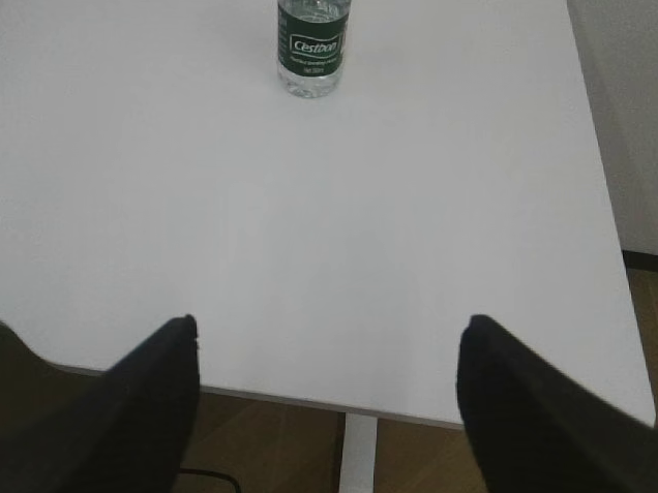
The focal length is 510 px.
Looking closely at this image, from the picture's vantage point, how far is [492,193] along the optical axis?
427 mm

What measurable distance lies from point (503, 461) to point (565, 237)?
0.35 meters

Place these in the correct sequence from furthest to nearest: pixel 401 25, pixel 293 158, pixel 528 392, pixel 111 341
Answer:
pixel 401 25, pixel 293 158, pixel 111 341, pixel 528 392

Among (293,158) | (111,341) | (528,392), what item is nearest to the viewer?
(528,392)

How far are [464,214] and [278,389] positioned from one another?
202 millimetres

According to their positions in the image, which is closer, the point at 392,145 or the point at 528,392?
the point at 528,392

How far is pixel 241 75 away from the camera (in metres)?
0.47

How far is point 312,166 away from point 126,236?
15.5cm

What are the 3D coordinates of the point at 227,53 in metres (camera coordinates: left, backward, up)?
(0.097, -0.481, 0.185)

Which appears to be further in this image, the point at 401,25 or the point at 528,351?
the point at 401,25

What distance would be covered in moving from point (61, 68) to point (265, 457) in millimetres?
822

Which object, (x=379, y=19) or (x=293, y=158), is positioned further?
(x=379, y=19)

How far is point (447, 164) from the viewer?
43.8 centimetres

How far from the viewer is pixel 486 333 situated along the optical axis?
105mm

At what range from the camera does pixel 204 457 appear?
40.15 inches

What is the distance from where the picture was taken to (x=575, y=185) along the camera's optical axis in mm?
440

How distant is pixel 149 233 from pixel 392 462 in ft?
2.78

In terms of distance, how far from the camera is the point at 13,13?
47.9cm

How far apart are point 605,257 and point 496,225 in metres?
0.09

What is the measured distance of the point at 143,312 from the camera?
347 millimetres

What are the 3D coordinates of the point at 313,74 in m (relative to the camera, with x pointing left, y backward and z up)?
(0.013, -0.436, 0.149)

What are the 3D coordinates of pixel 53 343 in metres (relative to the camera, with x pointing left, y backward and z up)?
(0.177, -0.332, -0.062)

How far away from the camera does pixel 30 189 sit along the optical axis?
38.6cm
